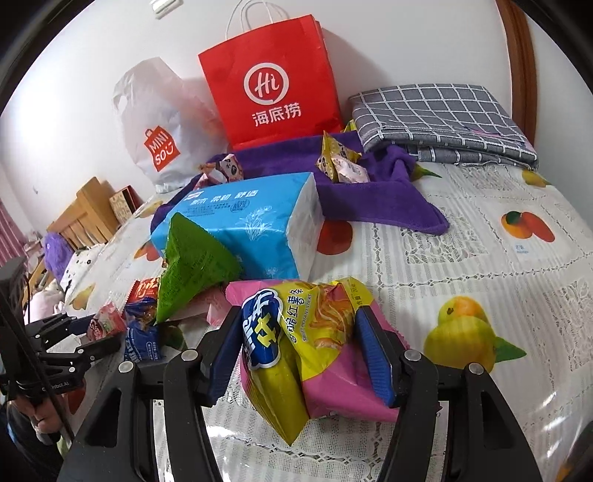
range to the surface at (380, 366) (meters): 0.075
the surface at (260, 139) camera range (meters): 0.407
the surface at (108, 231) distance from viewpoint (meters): 0.722
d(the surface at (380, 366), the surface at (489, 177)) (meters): 0.331
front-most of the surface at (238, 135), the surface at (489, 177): surface at (489, 177)
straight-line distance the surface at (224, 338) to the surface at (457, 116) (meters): 0.481
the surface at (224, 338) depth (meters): 0.083
